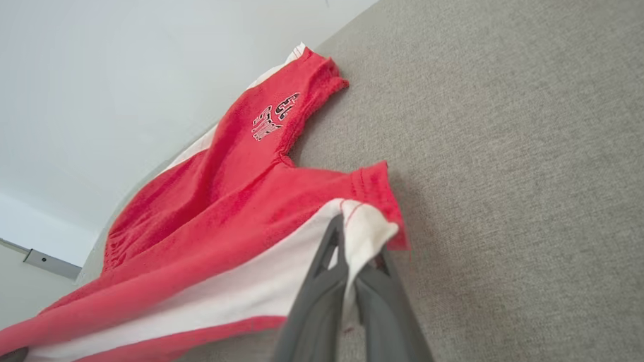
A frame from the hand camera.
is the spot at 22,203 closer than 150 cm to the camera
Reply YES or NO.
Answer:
YES.
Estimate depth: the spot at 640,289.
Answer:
10.8 cm.
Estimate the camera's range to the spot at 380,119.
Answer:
25.0 cm.
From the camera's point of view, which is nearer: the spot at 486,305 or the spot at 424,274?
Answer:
The spot at 486,305.
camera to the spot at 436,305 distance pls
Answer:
15.4 cm.
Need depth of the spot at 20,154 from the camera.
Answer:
96.4 cm.
